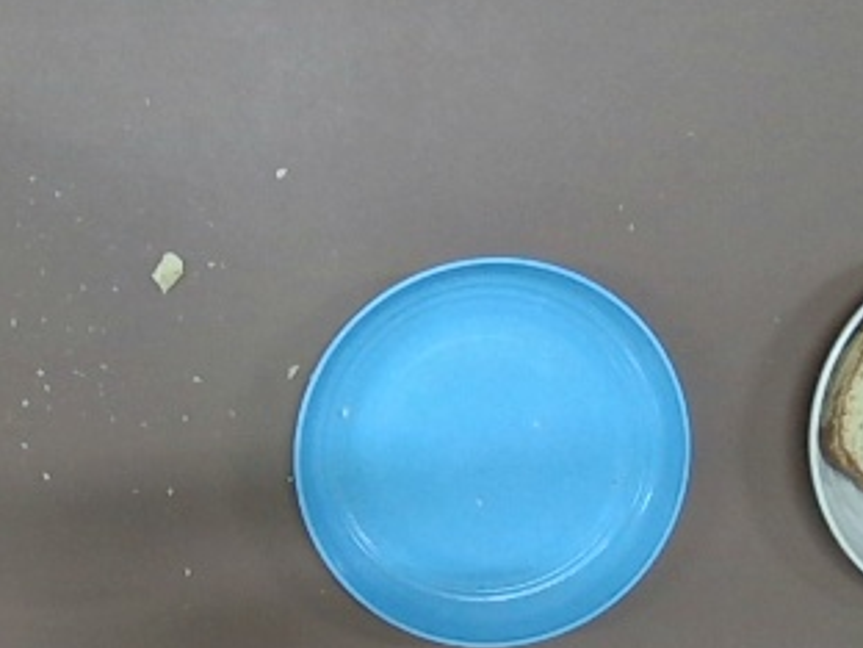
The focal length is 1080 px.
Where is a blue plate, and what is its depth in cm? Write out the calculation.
Location: (493, 450)
Edge pixels: (351, 593), (631, 313)
Size in the image = sqrt((631 - 351)^2 + (593 - 313)^2) = 396 px
Actual size: about 19.8 cm
Depth = focal length * actual size / size in the image = 1080 * 19.8 / 396 = 54.0 cm
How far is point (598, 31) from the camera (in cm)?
53.2
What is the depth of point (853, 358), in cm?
53.1
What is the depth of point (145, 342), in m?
0.55
